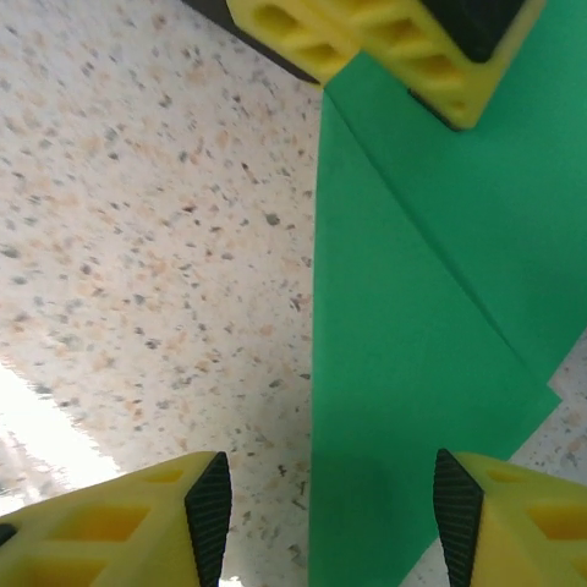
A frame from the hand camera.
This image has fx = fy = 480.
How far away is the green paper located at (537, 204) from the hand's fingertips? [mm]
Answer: 96 mm
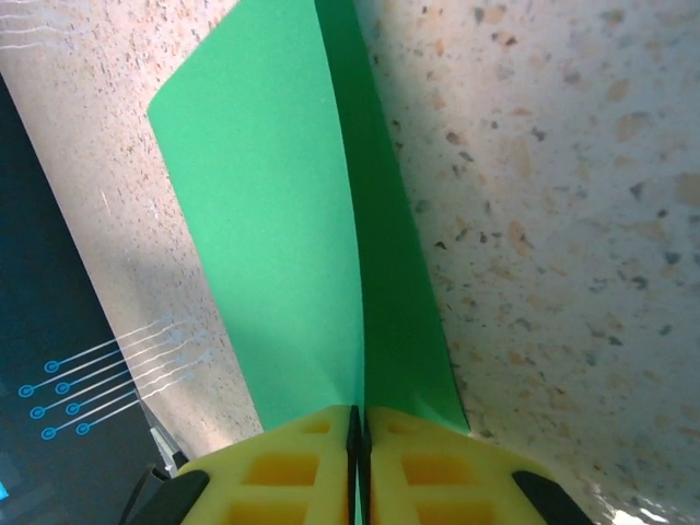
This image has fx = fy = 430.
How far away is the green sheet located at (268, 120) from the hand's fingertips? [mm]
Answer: 68 mm
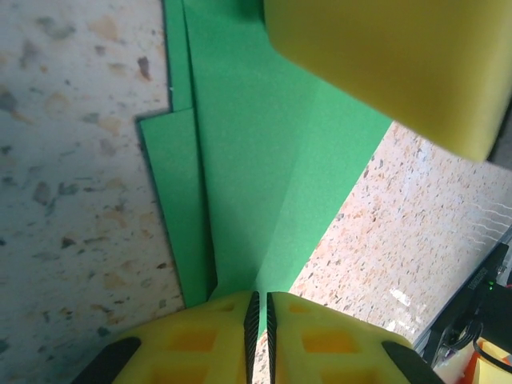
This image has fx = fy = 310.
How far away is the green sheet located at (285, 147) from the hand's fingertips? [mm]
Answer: 48 mm
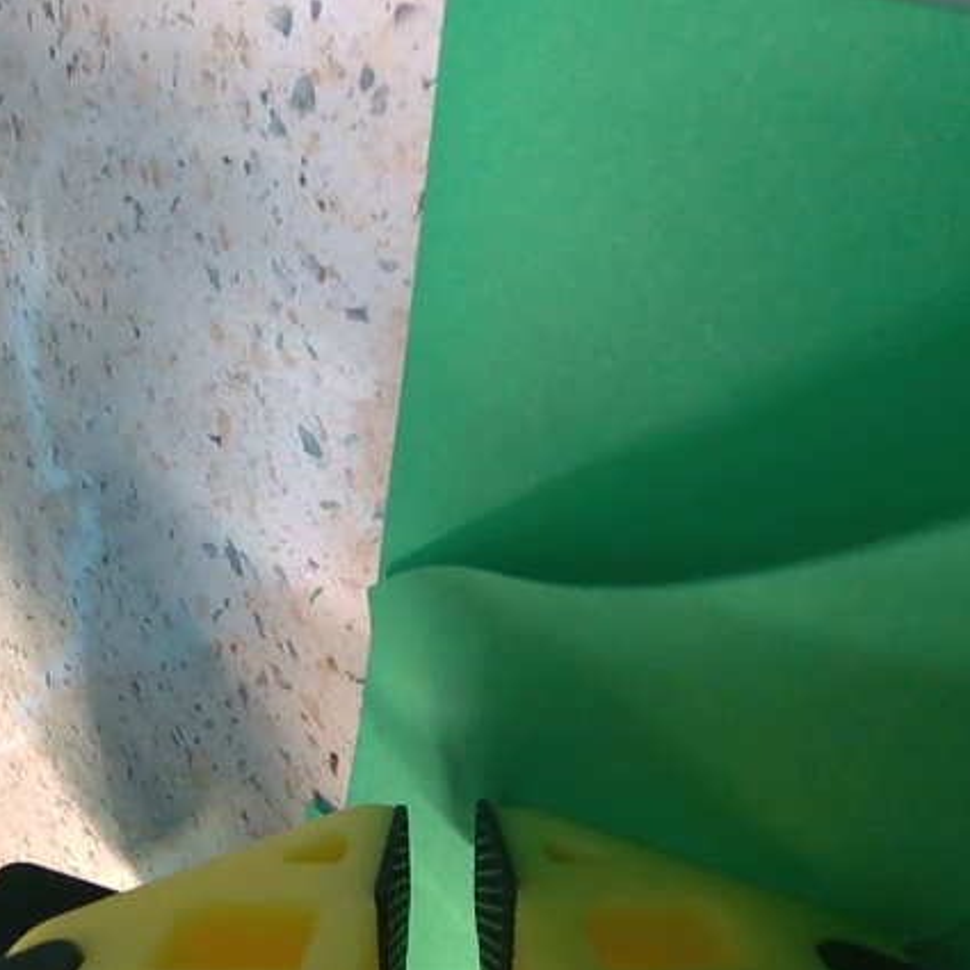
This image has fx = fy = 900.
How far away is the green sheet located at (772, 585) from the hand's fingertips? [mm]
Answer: 48 mm
